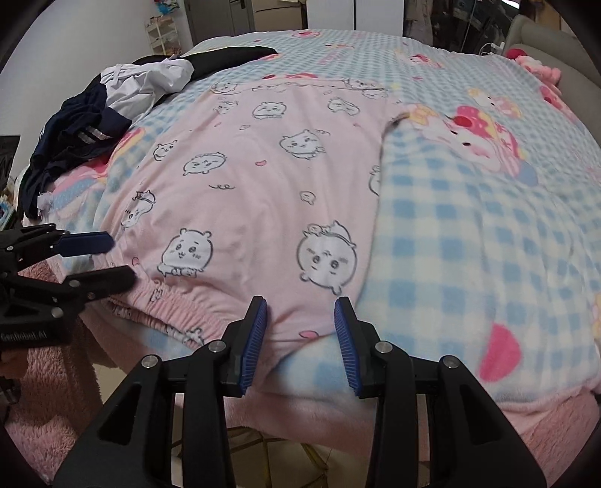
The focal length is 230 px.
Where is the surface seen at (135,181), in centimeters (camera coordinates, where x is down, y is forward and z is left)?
(-6.4, 18.7, 16.7)

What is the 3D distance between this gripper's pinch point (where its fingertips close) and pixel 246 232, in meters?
0.055

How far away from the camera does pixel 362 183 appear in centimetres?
15.9

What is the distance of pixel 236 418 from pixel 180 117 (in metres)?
0.348

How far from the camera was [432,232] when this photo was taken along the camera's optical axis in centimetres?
12.1

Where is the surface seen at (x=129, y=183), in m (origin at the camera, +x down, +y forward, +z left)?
(-0.062, 0.186, 0.175)

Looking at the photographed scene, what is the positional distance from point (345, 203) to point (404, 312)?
0.080m

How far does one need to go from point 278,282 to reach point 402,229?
8.0cm

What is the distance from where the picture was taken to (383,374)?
0.213 ft

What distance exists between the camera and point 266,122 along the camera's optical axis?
0.707ft

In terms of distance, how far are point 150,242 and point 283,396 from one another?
132mm

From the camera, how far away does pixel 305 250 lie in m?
0.132

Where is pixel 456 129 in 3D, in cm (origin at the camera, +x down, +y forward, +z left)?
(-15.8, 23.4, -22.0)

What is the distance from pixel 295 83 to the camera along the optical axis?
0.276m

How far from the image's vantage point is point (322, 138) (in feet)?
0.636

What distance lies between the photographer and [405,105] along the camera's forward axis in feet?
0.803

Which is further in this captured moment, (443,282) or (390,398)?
(443,282)

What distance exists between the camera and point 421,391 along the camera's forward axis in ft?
0.199

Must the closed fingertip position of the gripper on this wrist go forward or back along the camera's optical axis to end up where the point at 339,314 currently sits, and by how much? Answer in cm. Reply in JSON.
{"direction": "back", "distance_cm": 2.8}

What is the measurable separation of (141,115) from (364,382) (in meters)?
0.483

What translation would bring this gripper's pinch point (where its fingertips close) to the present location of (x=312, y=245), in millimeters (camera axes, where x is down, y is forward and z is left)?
(-35, 4, -7)

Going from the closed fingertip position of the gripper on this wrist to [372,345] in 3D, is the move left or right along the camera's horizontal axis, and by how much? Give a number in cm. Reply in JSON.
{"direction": "right", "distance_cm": 2.7}

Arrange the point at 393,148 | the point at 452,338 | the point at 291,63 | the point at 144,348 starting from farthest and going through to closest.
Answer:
the point at 291,63, the point at 393,148, the point at 144,348, the point at 452,338

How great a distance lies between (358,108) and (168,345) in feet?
0.956

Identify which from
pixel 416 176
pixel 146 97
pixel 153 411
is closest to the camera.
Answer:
pixel 153 411

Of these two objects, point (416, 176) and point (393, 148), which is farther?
point (393, 148)
